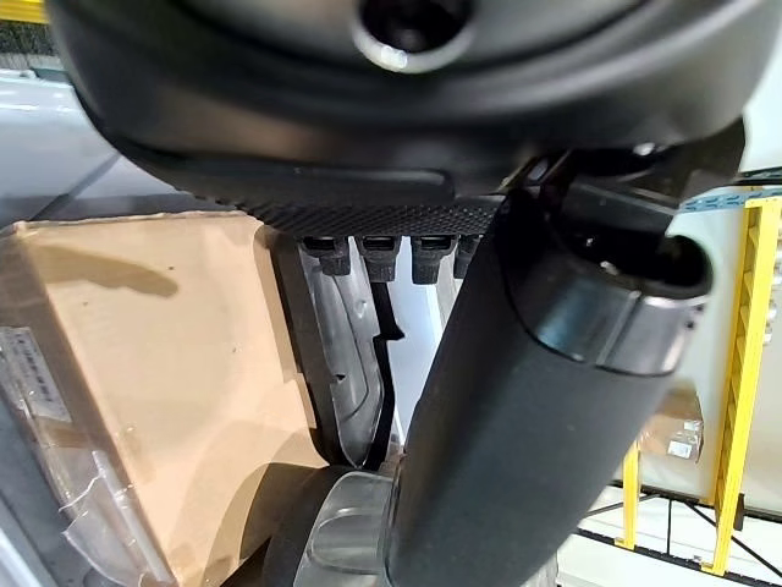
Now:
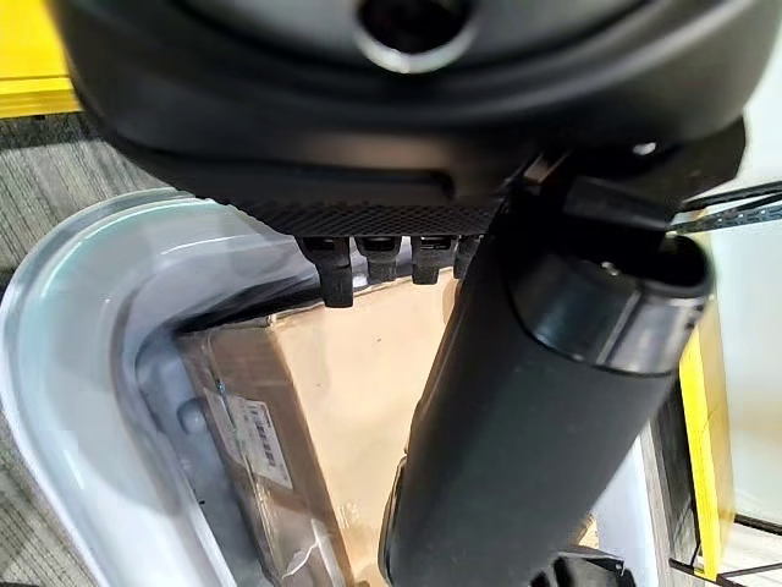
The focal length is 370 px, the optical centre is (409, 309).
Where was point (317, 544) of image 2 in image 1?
[101, 475]
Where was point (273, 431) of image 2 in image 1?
[43, 361]
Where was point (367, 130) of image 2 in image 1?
on the gripper
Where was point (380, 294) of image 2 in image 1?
[175, 222]
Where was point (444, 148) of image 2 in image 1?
on the gripper
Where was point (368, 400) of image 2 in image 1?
[158, 327]
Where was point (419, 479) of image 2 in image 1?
on the gripper
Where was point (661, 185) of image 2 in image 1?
on the gripper
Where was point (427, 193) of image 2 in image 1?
on the gripper
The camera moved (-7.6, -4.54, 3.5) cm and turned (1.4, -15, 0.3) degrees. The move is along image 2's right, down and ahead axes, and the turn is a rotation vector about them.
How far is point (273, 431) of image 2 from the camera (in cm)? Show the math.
Same point in image 1: (43, 361)
Lens distortion: small
With the camera's turn undone = (43, 361) rotated by (-1.4, 15, -0.3) degrees = (197, 361)
Disparity in x = 197 - 273 = -76 px
Pixels from centre = 197 - 409 = -212 px
Depth = (focal length * move right - pixels from centre * move ahead) / disparity = (370 * (-7.6) - (-212) * 3.5) / (-76) = (-2812 - (-742)) / (-76) = -2070 / (-76) = 27.2 cm
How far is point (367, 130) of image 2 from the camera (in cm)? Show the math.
Same point in image 1: it moves with the camera, so can't triangulate
Estimated depth: about 4.8 cm
